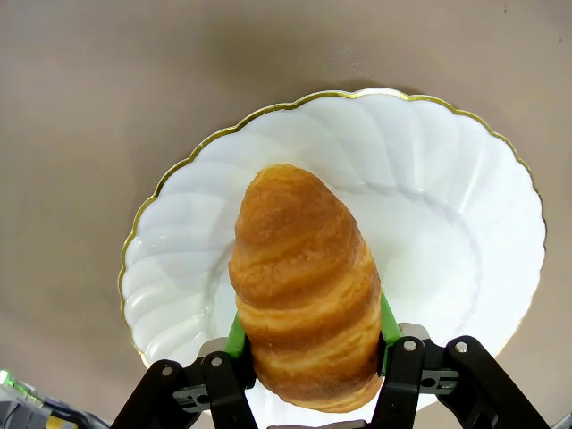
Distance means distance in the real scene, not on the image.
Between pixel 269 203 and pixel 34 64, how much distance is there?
4.62 inches

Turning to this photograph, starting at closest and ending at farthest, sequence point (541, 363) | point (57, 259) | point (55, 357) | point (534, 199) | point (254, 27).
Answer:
1. point (254, 27)
2. point (534, 199)
3. point (57, 259)
4. point (55, 357)
5. point (541, 363)

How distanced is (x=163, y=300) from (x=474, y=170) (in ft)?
0.484

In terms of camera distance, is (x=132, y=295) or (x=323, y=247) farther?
(x=132, y=295)

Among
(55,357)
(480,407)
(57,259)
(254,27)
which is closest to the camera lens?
(480,407)

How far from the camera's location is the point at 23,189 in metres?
0.121

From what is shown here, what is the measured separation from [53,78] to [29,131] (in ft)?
0.092

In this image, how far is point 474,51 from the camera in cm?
10.3

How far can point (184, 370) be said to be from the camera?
3.83 inches

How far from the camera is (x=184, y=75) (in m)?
0.106

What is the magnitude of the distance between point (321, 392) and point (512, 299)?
0.418 feet

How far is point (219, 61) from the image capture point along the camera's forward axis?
10.4 cm

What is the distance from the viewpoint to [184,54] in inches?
4.00

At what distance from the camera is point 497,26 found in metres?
0.096

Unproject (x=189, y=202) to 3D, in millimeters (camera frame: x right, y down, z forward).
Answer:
(-36, -6, 118)

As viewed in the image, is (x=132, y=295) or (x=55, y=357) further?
(x=55, y=357)

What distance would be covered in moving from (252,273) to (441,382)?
0.073m

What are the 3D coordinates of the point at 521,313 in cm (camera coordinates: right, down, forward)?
(14.3, 5.7, 15.5)

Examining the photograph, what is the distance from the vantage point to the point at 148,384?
0.087 meters

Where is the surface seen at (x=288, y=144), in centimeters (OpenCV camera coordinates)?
(0.1, -2.6, 10.8)

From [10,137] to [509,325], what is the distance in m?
0.293

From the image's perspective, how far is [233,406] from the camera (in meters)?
0.079

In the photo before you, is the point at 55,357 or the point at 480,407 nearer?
the point at 480,407
